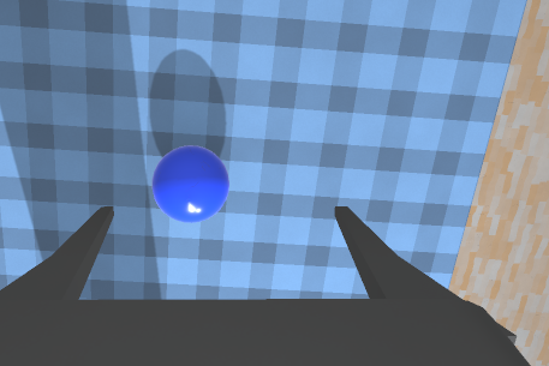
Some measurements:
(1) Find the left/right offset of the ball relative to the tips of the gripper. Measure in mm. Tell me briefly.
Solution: Roughly 16 mm to the left.
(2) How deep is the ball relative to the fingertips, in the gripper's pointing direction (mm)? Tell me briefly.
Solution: Close to 21 mm.
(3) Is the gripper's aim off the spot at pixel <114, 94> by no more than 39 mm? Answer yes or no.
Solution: no
